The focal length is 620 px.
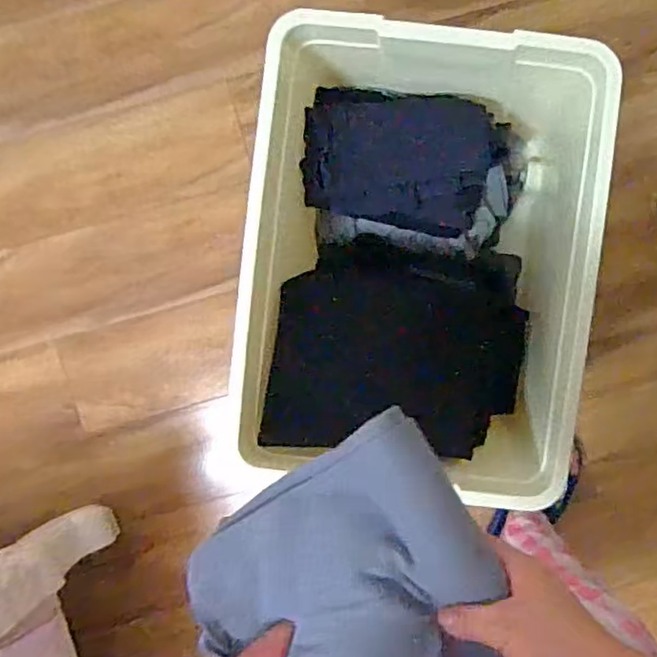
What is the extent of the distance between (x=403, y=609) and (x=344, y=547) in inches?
2.15

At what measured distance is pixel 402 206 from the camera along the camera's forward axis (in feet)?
2.853

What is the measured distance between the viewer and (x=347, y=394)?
82.6 cm

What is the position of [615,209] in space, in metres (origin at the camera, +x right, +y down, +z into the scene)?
(0.491, -0.204, 0.983)

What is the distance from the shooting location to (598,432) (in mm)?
1080

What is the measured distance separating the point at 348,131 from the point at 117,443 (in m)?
0.703

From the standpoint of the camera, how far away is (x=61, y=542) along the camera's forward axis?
3.391 ft

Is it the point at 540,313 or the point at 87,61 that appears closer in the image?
the point at 540,313

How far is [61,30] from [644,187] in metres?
1.035

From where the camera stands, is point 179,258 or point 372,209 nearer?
point 372,209

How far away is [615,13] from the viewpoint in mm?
901

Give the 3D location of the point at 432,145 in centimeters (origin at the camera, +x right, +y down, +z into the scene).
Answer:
(14.8, -25.6, 84.5)

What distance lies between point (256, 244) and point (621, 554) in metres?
0.848

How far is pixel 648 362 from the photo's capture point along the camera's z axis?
1.011 metres

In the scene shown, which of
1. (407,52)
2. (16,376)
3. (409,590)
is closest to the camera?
(409,590)

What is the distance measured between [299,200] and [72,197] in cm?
59.3

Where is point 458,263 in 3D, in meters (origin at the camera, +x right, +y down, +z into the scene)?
(0.193, -0.095, 0.882)

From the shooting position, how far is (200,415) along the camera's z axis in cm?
116.2

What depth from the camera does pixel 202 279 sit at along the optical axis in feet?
3.705

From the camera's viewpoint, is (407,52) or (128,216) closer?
(407,52)

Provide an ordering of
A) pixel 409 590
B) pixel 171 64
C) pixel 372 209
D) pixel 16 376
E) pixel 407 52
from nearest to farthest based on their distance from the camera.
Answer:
pixel 409 590 < pixel 407 52 < pixel 372 209 < pixel 171 64 < pixel 16 376

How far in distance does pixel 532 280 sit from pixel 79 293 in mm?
831

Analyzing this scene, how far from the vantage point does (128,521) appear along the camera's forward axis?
1.182 meters
